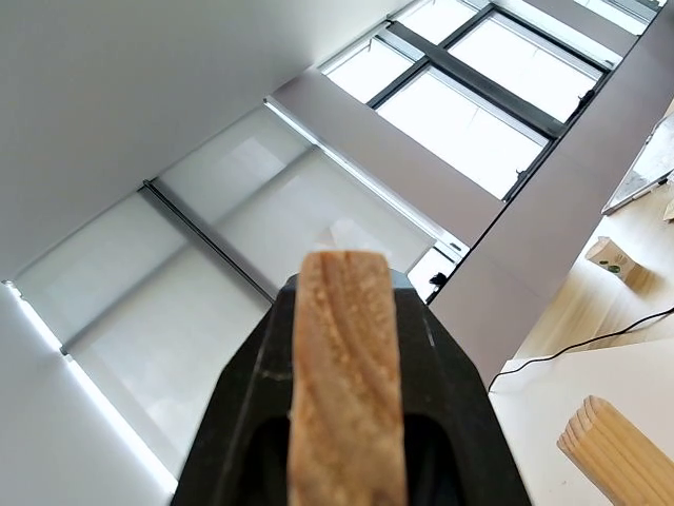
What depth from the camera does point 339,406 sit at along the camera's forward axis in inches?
2.47

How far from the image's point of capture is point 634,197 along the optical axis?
0.976 meters

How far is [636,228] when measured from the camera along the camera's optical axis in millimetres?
845

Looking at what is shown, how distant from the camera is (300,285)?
0.237 ft

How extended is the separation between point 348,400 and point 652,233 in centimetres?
103.1

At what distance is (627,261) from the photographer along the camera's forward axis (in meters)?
0.780

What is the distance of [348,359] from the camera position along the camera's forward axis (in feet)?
0.221

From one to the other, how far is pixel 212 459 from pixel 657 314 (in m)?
0.788

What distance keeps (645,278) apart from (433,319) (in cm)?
87.0

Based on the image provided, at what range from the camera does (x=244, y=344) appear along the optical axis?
73 millimetres

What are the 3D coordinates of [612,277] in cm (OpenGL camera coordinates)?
(66.0, -3.7, -78.6)

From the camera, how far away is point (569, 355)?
27.25 inches

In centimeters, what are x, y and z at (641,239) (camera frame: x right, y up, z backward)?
(73.9, 5.7, -78.9)

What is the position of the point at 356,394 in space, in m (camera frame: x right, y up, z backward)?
(0.002, -0.026, -0.064)

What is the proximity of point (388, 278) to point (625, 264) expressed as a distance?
975 millimetres

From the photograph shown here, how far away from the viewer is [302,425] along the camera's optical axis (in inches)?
2.39

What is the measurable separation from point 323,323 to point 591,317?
900 mm

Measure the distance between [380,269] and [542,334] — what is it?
38.59 inches
